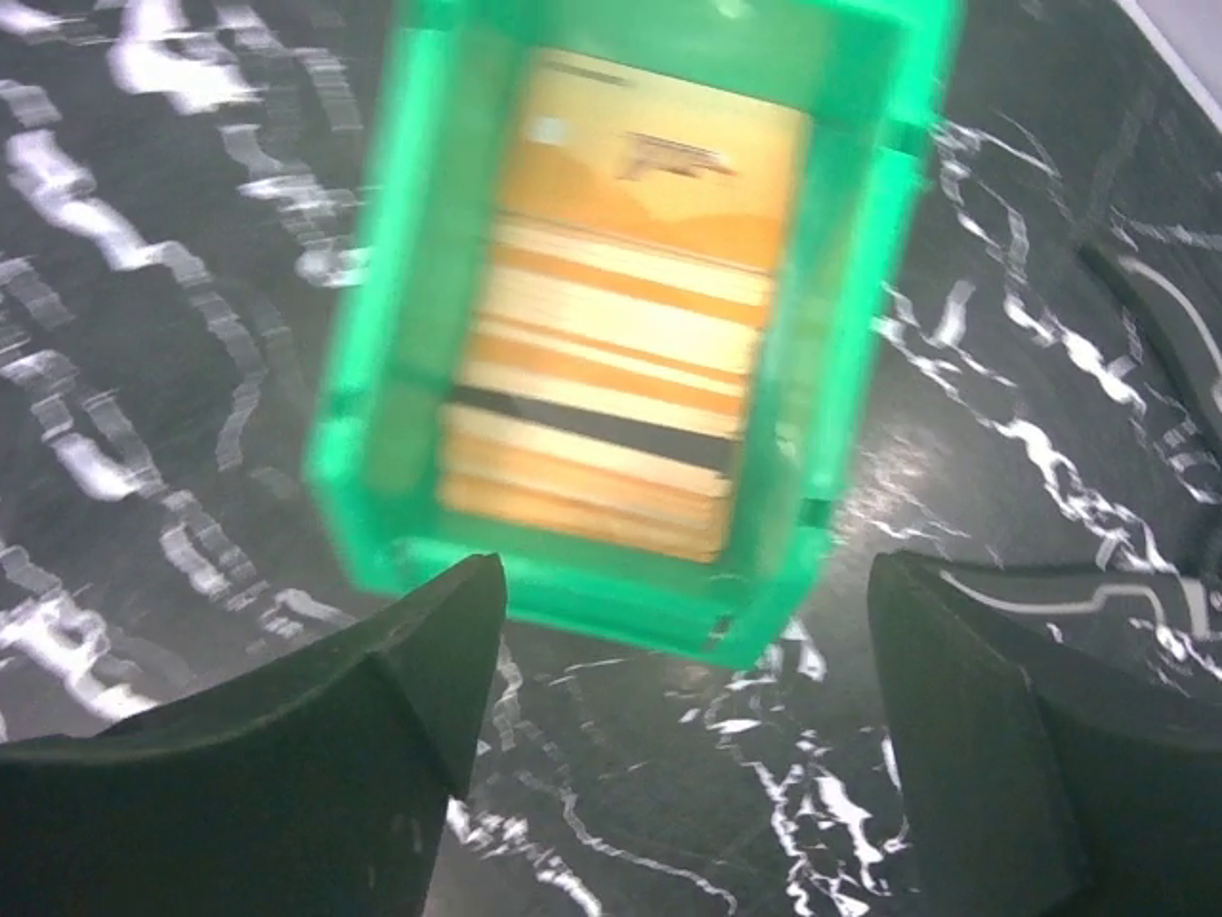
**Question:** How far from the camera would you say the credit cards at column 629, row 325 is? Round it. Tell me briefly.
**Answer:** Measured from the camera, the credit cards at column 629, row 325 is 25 cm away.

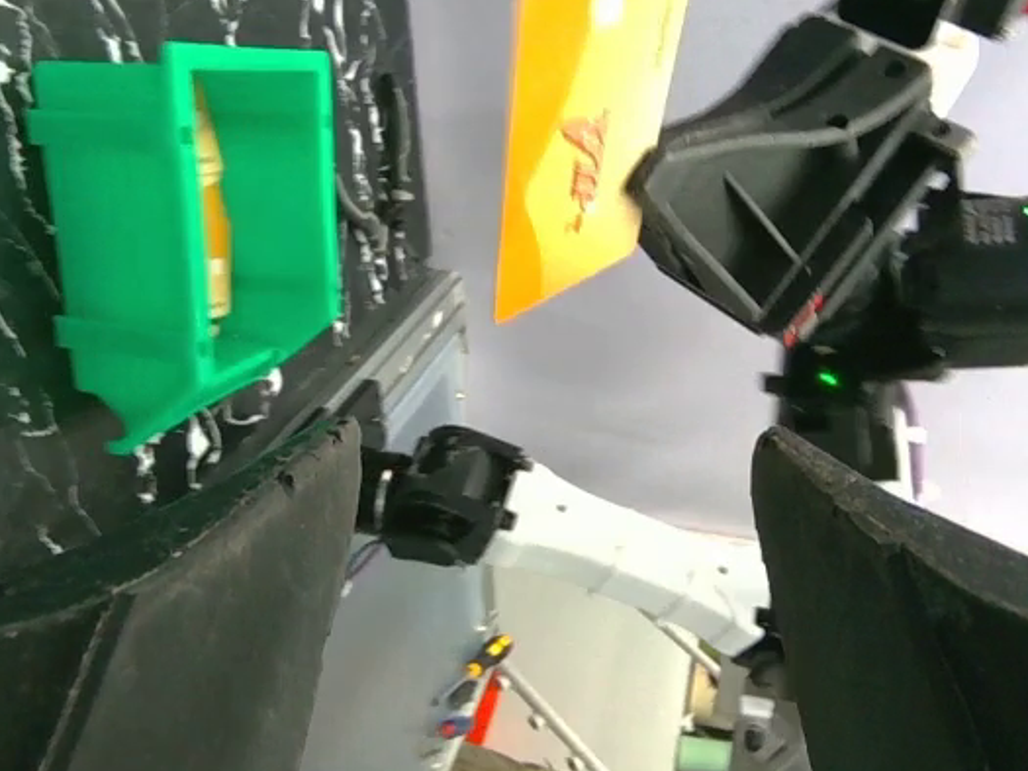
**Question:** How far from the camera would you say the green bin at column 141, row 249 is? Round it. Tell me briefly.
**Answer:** Measured from the camera, the green bin at column 141, row 249 is 35 cm away.

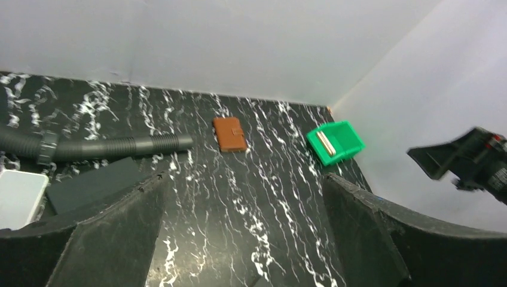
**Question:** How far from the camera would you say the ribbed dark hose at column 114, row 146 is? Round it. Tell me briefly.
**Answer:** Measured from the camera, the ribbed dark hose at column 114, row 146 is 53 cm away.

